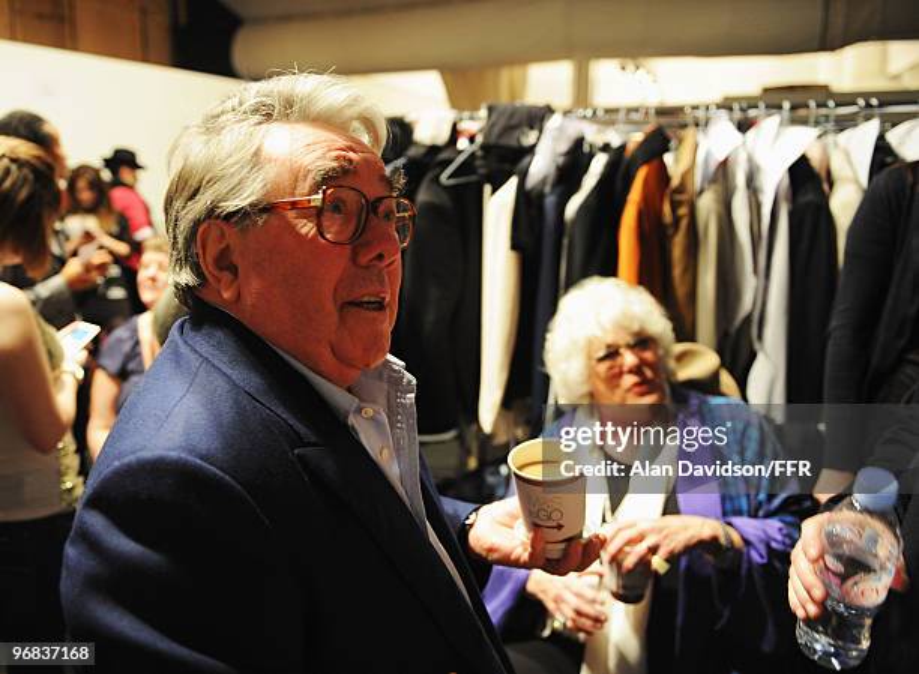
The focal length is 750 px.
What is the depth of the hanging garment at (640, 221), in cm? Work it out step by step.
Edge pixels: (659, 157), (659, 300)
Actual size ≈ 35.9 cm
Size in the image = 300 - 157 = 143 px
Depth = focal length × actual size / size in the image = 750 × 35.9 / 143 = 188.3 cm
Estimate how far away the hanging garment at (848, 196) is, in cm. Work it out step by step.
Edge pixels: (873, 118), (841, 265)
Actual size ≈ 35.2 cm
Size in the image = √((873 - 841)² + (265 - 118)²) = 150 px
Depth = focal length × actual size / size in the image = 750 × 35.2 / 150 = 176.0 cm
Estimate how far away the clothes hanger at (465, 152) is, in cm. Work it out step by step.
Edge pixels: (464, 114), (461, 185)
Actual size ≈ 20.4 cm
Size in the image = √((464 - 461)² + (185 - 114)²) = 71 px
Depth = focal length × actual size / size in the image = 750 × 20.4 / 71 = 215.5 cm
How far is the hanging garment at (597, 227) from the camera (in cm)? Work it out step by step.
Edge pixels: (622, 145), (563, 290)
Actual size ≈ 41.0 cm
Size in the image = √((622 - 563)² + (290 - 145)²) = 157 px
Depth = focal length × actual size / size in the image = 750 × 41.0 / 157 = 195.9 cm
